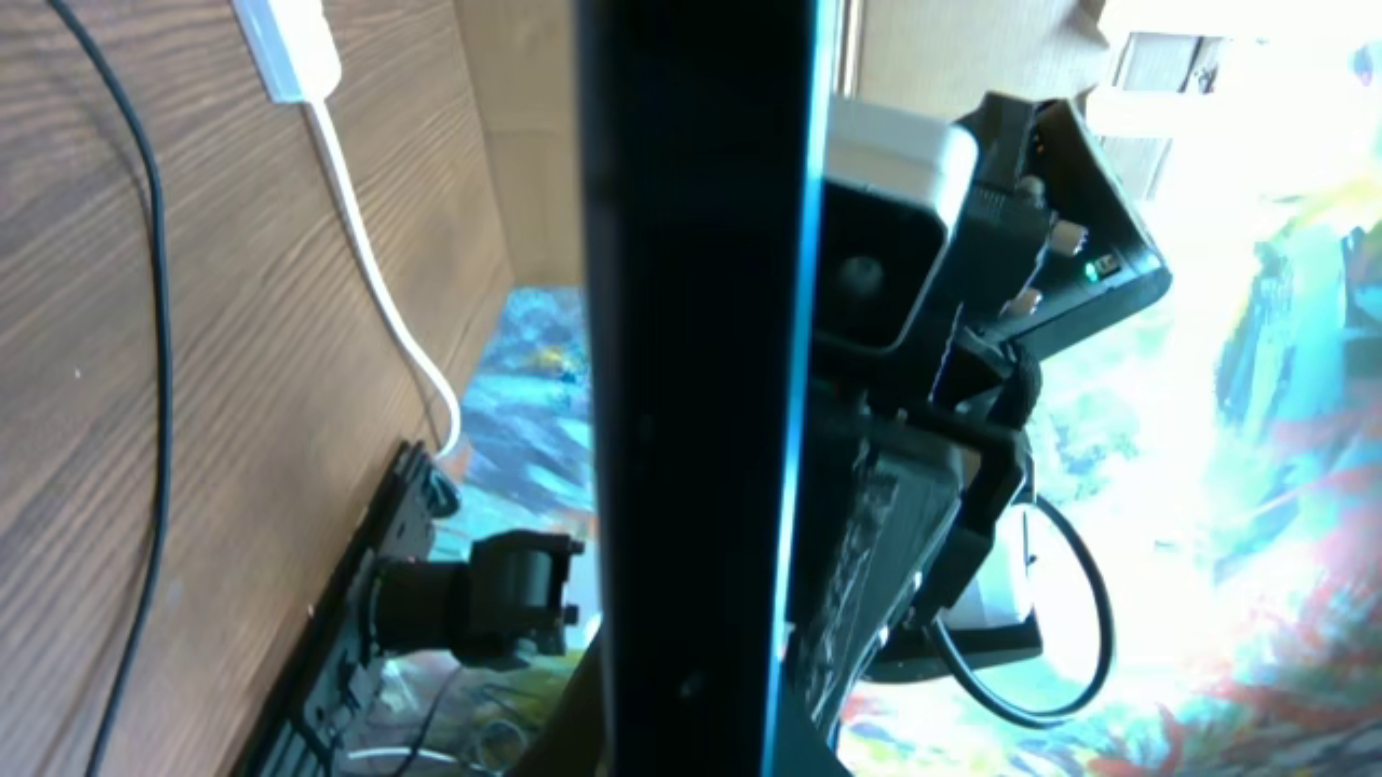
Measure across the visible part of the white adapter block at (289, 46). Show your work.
Actual span: about 5.0 cm
Edges: (255, 58), (329, 34)
Span in pixels = sqrt((329 - 255)^2 + (58 - 34)^2) = 78 px
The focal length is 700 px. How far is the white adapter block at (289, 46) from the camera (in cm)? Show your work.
Distance from the camera = focal length * actual span / span in pixels = 700 * 5.0 / 78 = 44.9 cm
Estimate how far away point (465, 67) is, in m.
0.778
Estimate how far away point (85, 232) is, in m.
0.305
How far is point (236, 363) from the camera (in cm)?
39.9
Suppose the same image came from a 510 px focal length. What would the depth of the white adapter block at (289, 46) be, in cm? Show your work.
Distance from the camera = focal length * actual span / span in pixels = 510 * 5.0 / 78 = 32.7 cm
